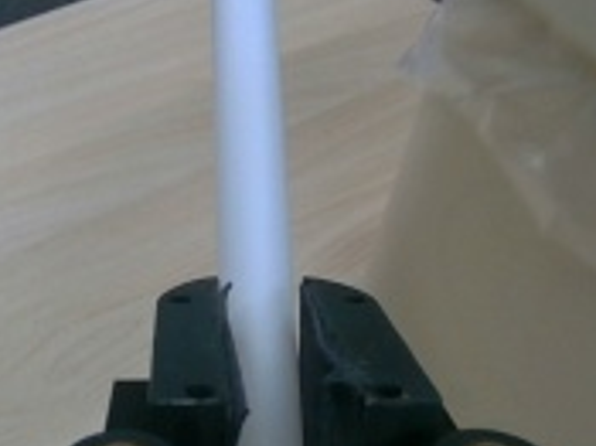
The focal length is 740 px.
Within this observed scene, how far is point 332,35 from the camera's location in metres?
0.360

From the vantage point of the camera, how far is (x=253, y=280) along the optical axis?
10.6 cm

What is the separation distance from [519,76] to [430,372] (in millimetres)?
106

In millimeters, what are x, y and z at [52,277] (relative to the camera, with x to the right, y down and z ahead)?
(-85, 19, 247)

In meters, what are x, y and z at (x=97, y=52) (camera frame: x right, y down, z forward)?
(-0.090, -0.075, 0.327)

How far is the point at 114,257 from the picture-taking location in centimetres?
25.8

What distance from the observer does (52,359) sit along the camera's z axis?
0.747 feet

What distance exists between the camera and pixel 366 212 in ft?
0.956

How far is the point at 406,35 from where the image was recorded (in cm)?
36.9

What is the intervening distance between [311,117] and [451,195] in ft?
0.475

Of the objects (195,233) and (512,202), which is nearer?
(512,202)

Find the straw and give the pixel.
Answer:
(253, 141)

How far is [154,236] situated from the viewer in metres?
0.266

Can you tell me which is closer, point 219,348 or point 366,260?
point 219,348

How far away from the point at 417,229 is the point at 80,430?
11.5cm

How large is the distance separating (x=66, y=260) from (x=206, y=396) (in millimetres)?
189

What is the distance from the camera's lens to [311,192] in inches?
11.56

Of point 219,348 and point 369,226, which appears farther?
point 369,226
